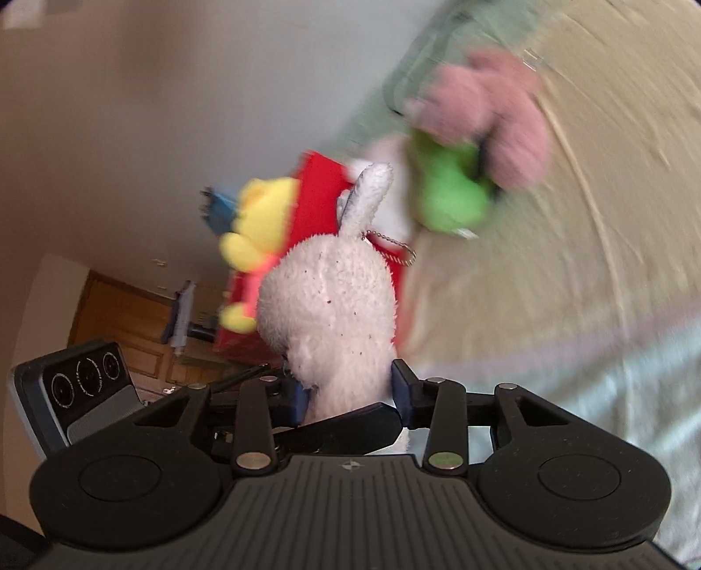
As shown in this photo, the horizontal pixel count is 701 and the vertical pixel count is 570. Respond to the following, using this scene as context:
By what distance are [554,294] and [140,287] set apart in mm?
3006

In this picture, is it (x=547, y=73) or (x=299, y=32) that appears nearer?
(x=547, y=73)

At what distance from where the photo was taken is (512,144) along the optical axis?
0.166 m

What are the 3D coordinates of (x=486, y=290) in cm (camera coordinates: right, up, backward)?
(9.9, -0.4, -22.5)

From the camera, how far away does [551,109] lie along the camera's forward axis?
0.663ft

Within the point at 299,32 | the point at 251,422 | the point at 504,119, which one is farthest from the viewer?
the point at 299,32

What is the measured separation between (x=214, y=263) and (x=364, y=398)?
1.717 meters

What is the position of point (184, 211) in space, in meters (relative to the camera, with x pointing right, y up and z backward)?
(-0.698, 0.310, -1.233)

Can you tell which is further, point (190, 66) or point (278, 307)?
point (190, 66)

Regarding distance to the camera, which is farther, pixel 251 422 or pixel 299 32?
pixel 299 32

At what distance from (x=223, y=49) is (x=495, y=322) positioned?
769 mm

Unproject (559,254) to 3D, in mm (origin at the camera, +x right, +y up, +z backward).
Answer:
(132, 19, -176)

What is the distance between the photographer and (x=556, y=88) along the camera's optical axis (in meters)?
0.200

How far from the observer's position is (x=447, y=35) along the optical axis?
0.403 meters

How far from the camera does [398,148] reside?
28.2 cm

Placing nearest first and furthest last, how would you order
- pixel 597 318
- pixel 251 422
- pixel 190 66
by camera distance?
1. pixel 251 422
2. pixel 597 318
3. pixel 190 66

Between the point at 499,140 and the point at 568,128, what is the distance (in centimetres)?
7.8

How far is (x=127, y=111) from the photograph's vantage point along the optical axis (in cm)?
72.8

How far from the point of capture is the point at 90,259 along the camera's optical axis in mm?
2007

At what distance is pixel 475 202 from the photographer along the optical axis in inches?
8.41

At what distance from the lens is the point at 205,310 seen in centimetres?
144.3

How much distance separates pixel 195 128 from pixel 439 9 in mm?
726

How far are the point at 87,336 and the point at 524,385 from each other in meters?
3.146
